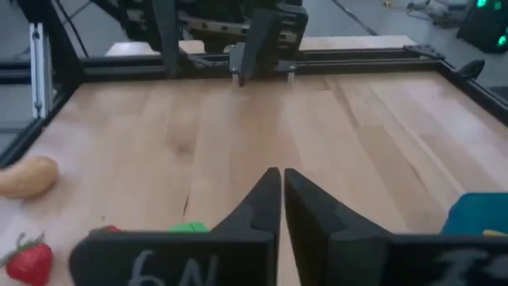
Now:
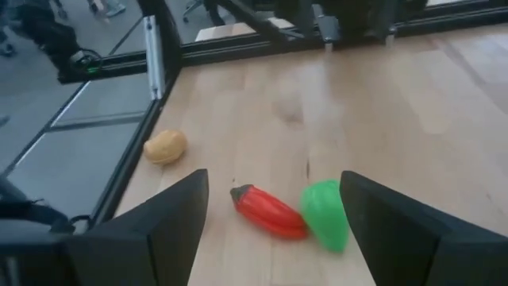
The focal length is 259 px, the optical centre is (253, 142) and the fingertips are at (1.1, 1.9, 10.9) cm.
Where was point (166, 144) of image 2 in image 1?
[25, 176]
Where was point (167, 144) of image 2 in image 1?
[26, 176]
